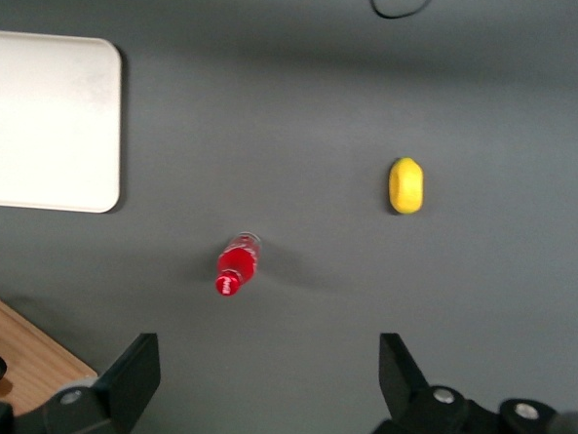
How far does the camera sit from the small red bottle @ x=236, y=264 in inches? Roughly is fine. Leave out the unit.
19
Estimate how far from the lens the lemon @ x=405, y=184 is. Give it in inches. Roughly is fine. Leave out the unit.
22
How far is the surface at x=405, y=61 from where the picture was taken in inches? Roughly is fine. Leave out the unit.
23
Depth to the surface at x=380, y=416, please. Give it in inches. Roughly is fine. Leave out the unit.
27
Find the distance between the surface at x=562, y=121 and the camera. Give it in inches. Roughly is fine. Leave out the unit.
23
